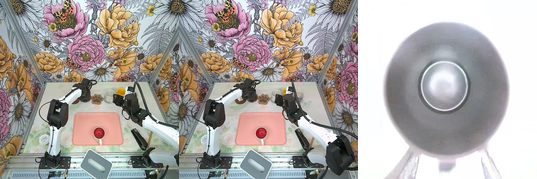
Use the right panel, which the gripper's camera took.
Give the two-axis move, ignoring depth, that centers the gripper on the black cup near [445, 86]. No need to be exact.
Left by 0.01 meters, up by 0.02 meters
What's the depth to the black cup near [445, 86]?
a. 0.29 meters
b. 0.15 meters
b.
